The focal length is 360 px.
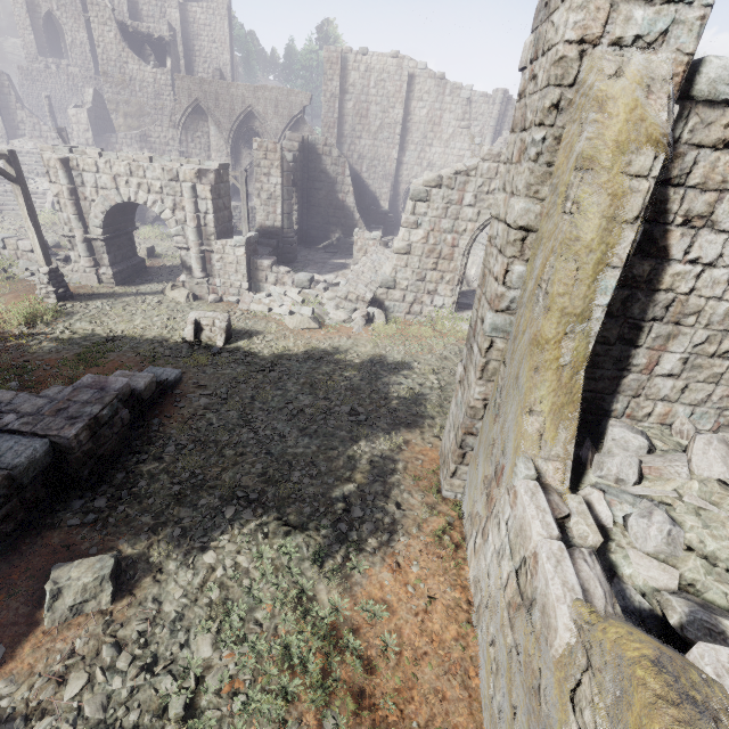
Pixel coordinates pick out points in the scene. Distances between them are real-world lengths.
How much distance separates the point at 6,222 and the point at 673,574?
30.3m

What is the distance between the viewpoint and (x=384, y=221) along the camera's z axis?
88.2ft

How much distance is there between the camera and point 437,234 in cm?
1345

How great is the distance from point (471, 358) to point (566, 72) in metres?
3.72

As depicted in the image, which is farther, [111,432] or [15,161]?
[15,161]

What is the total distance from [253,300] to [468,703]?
1392cm

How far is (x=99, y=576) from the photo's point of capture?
4.68 metres

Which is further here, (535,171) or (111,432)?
(111,432)

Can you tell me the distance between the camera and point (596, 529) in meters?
3.59

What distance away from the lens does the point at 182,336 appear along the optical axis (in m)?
11.8

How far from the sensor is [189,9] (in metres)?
39.7

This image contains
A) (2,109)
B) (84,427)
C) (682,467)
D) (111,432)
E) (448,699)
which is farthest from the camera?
(2,109)

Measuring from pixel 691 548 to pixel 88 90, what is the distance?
43.1m

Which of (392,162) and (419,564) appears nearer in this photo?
(419,564)

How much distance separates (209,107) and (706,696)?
37.0 m

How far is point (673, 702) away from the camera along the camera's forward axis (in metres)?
1.81

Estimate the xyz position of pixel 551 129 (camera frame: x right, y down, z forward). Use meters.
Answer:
(2.07, -2.60, 4.04)

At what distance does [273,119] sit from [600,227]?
32787 millimetres

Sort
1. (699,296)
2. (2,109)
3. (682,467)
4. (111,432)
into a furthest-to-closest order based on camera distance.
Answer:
(2,109) > (111,432) > (699,296) > (682,467)

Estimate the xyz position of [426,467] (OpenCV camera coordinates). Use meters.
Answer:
(1.26, 2.10, 7.41)

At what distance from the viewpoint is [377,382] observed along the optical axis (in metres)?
10.3

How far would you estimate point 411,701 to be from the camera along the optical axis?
4.07 m

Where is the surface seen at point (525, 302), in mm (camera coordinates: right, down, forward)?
(2049, -789, 4633)
